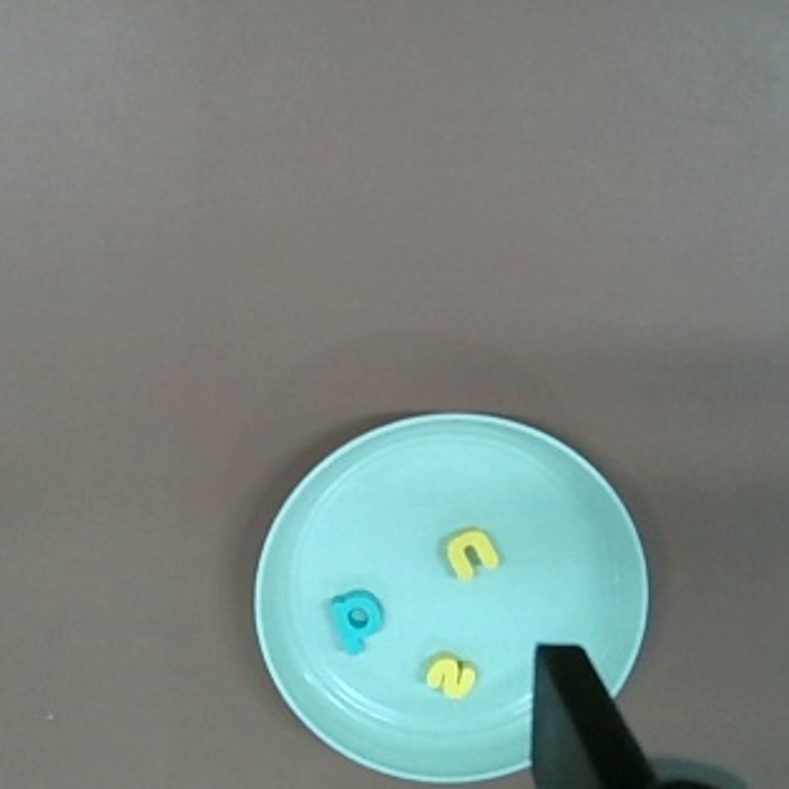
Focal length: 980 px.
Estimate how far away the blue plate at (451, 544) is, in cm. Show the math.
Real size ≈ 19.9 cm
Opposite edges: (299, 717), (597, 470)
Apparent size = √((597 − 299)² + (717 − 470)²) = 387 px
Depth = focal length × real size / apparent size = 980 × 19.9 / 387 = 50.4 cm
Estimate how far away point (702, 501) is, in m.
0.505
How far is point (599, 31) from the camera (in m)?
0.470
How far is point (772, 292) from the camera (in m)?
0.488
